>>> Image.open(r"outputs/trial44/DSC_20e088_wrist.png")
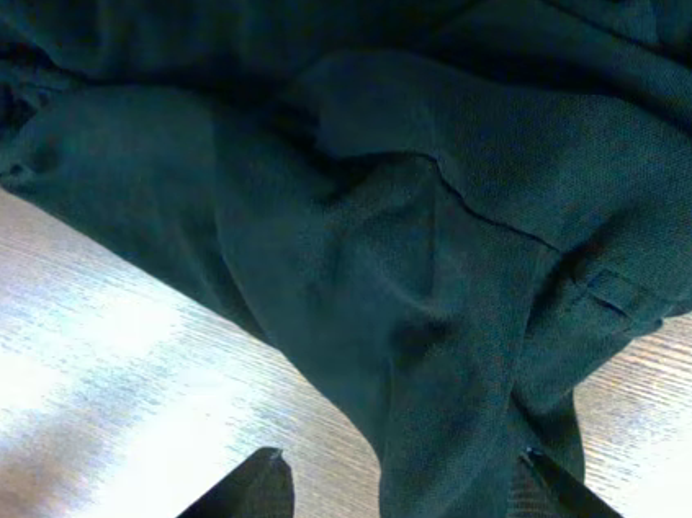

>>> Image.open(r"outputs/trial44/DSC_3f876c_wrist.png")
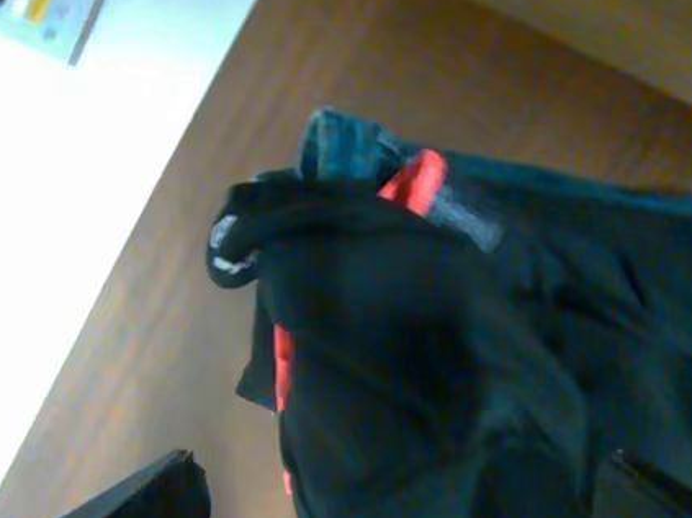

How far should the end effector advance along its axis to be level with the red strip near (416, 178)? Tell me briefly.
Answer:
Something like 17.9 cm.
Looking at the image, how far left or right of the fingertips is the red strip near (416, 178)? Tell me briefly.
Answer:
Close to 0.8 cm right.
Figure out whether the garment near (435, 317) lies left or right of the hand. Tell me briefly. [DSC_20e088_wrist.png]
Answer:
Right for the garment near (435, 317).
